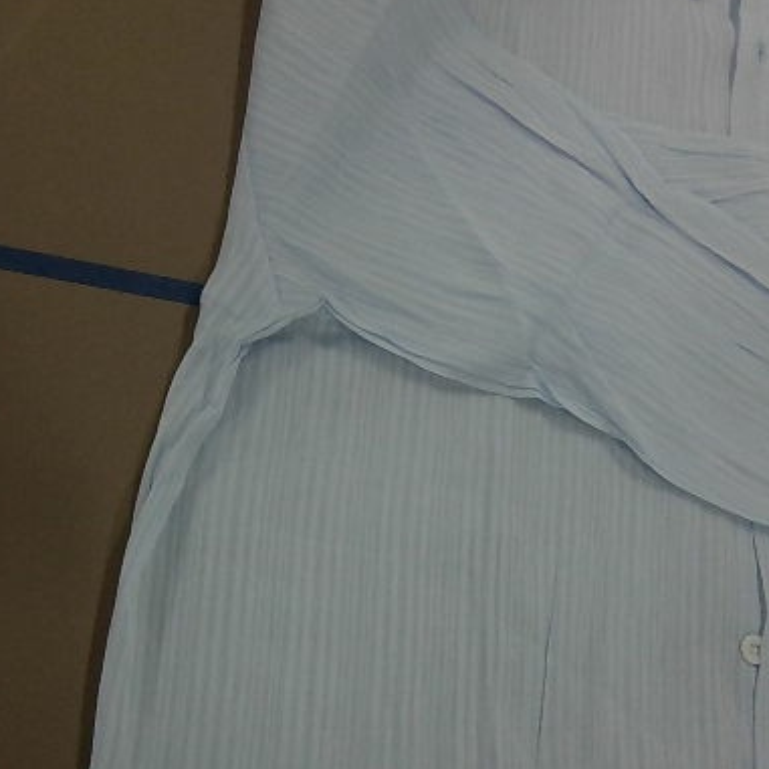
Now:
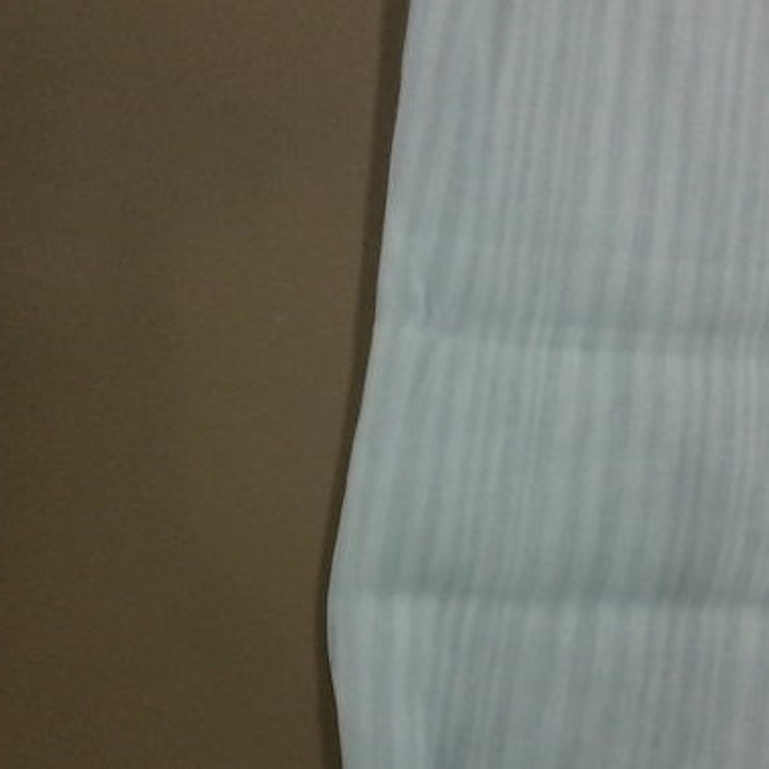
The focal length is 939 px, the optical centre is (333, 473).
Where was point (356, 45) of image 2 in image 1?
[66, 758]
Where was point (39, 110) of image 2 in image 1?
out of view
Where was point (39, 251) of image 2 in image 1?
out of view
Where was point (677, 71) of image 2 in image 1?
out of view
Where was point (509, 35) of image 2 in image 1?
[142, 755]
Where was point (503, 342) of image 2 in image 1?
out of view
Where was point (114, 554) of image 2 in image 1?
out of view
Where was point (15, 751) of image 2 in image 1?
out of view
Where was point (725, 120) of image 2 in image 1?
out of view
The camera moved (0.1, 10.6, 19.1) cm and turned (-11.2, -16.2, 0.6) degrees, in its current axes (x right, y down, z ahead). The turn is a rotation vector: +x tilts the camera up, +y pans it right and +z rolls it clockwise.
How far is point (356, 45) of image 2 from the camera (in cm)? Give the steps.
Match in image 1: (66, 758)
Lens distortion: small
Corrected for the turn = (66, 758) rotated by (11.2, 16.2, -0.6) degrees = (346, 560)
Shift in y = 560 - 45 = 515 px
Pixels from centre = 560 - 473 = 87 px
Depth = (focal length × move down - pixels from centre × move ahead) / shift = (939 × 10.6 - 87 × 19.1) / 515 = (9953.4 - 1661.7) / 515 = 8291.7 / 515 = 16.1 cm
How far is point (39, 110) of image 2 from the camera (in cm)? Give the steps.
Match in image 1: out of view, so can't triangulate
Depth ≈ 16.4 cm
